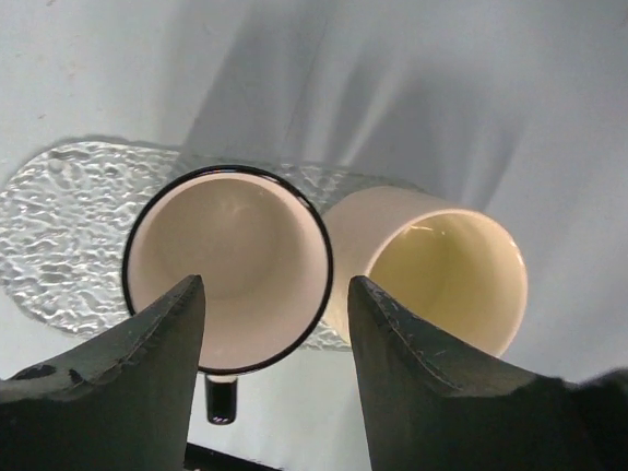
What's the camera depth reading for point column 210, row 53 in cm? ~27.0 centimeters
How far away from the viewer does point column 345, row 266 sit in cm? ~23.6 centimeters
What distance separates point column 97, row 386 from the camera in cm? ~6.3 centimeters
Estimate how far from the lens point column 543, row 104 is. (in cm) ~32.8 centimeters
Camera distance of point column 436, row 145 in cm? ~31.3 centimeters
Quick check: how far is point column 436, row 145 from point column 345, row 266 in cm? ~12.4 centimeters
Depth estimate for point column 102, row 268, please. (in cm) ~27.2 centimeters
